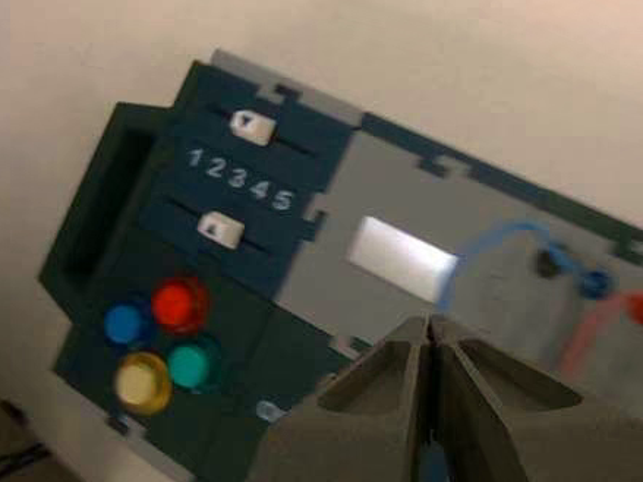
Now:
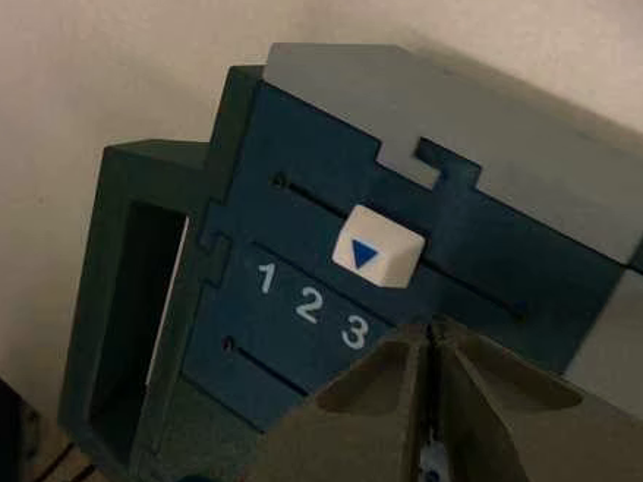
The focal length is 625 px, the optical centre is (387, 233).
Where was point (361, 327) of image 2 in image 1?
[241, 174]
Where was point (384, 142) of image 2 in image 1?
[260, 86]
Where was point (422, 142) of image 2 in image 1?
[278, 86]
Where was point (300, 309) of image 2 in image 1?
[210, 171]
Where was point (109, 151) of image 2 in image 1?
[118, 104]
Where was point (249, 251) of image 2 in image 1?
[188, 144]
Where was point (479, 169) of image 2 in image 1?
[300, 94]
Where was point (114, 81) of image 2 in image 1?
[102, 119]
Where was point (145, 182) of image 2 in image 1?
[136, 117]
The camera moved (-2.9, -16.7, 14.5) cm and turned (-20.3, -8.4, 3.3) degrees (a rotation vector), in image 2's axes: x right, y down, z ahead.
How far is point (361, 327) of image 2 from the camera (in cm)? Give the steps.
Match in image 1: (241, 174)
Lens distortion: small
Without the rotation = (241, 174) rotated by (20.3, 8.4, -3.3) degrees = (316, -56)
Disparity in y = -56 − 327 = -383 px
Pixels from centre = -56 − 233 = -289 px
Depth = (focal length × move down − pixels from centre × move ahead) ÷ disparity = (625 × (-16.7) − (-289) × 14.5) ÷ (-383) = (-10437.5 − (-4190.5)) ÷ (-383) = -6247 ÷ (-383) = 16.3 cm
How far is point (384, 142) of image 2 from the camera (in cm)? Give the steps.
Match in image 1: (260, 86)
Lens distortion: small
Without the rotation = (260, 86) rotated by (20.3, 8.4, -3.3) degrees = (325, -168)
Disparity in y = -168 − 142 = -310 px
Pixels from centre = -168 − 233 = -401 px
Depth = (focal length × move down − pixels from centre × move ahead) ÷ disparity = (625 × (-16.7) − (-401) × 14.5) ÷ (-310) = (-10437.5 − (-5814.5)) ÷ (-310) = -4623 ÷ (-310) = 14.9 cm
